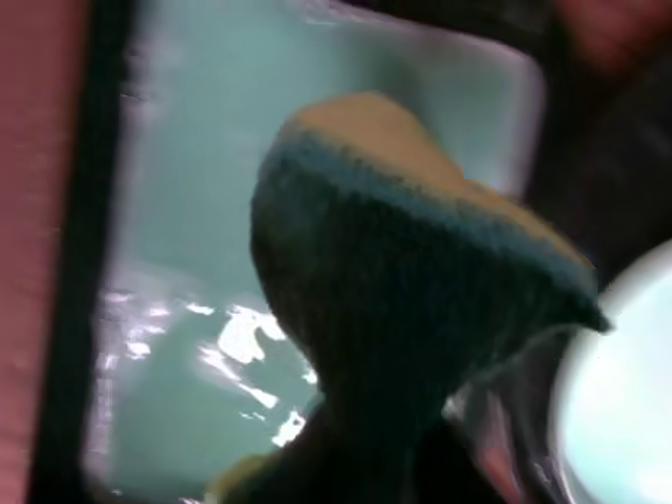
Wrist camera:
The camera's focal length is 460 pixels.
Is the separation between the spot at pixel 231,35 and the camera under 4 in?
Nope.
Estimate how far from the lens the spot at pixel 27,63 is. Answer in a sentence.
The camera's distance to the spot at pixel 27,63 comes out to 8.3 in.
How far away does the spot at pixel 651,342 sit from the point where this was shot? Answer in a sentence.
In this image, the depth of the spot at pixel 651,342 is roughly 8.6 in.
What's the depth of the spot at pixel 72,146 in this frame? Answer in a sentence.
In this image, the depth of the spot at pixel 72,146 is roughly 8.5 in.
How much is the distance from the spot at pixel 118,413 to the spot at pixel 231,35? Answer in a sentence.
Between the spot at pixel 118,413 and the spot at pixel 231,35, the distance is 7.3 in.
